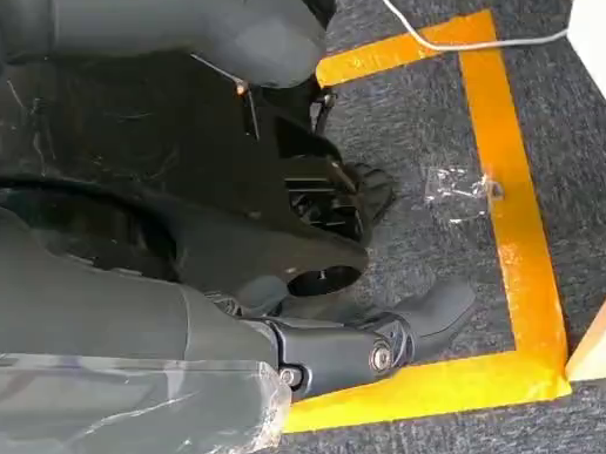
more distant of the spot at (x=349, y=61) / the spot at (x=561, y=177)	spot at (x=349, y=61)
the spot at (x=561, y=177) to the spot at (x=186, y=79) dist (cm)	50.9
measured depth of the spot at (x=186, y=79) (cm)	22.2
lens-to-spot at (x=604, y=370) distance (cm)	43.5
sensor-to-spot at (x=391, y=59) distance (cm)	71.3
the spot at (x=282, y=229)/the spot at (x=160, y=198) farther from lens	spot at (x=282, y=229)
